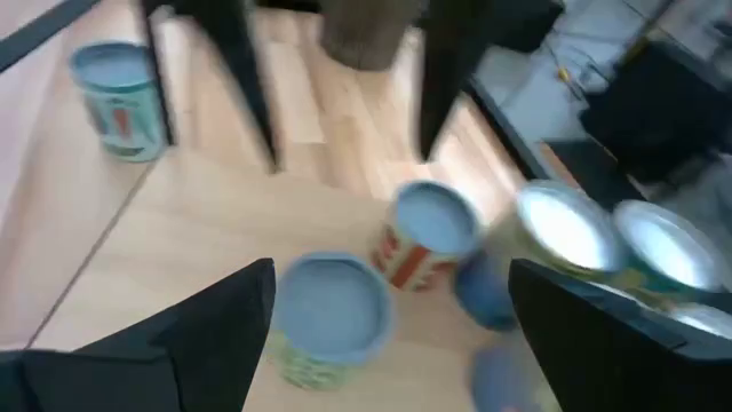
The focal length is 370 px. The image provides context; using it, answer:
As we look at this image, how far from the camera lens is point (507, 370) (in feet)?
0.709

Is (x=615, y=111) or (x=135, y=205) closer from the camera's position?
(x=135, y=205)

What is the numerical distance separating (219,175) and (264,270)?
23.5 centimetres

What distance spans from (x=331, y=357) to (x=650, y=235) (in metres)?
0.228

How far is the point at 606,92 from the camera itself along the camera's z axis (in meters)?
2.167

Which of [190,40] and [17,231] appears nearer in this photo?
[17,231]

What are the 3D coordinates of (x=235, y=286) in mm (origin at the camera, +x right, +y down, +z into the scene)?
(-29, 17, 83)

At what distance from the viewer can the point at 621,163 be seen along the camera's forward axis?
6.922 ft

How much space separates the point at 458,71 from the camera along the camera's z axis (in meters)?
0.146

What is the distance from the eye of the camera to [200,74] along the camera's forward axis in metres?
0.444

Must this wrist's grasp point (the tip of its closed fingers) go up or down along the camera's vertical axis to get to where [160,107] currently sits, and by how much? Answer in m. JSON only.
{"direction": "up", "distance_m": 0.096}

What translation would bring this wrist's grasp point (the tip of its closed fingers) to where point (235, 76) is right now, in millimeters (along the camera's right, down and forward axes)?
(-57, -66, 24)

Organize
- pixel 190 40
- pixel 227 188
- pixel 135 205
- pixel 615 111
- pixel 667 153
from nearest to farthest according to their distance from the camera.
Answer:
1. pixel 135 205
2. pixel 227 188
3. pixel 190 40
4. pixel 667 153
5. pixel 615 111

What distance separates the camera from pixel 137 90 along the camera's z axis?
0.291 m

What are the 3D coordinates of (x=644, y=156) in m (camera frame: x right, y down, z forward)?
(1.537, -0.287, 2.008)

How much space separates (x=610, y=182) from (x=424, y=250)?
7.261 ft

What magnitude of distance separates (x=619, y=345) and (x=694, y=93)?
2.403 m

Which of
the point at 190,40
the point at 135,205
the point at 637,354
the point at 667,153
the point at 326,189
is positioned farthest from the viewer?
the point at 667,153

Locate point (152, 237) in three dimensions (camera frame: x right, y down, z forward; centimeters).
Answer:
(-14.8, 2.0, 25.8)

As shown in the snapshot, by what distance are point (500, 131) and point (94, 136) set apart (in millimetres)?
482

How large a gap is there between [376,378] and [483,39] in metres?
0.204

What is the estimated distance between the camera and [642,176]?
6.900ft

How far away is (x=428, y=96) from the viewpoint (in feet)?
0.527

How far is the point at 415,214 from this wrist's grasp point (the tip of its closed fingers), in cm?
15.6

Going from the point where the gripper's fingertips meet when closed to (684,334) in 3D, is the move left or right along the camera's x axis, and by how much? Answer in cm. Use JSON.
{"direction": "right", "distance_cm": 4.5}

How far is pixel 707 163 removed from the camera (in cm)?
213.7

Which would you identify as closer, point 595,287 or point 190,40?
point 595,287
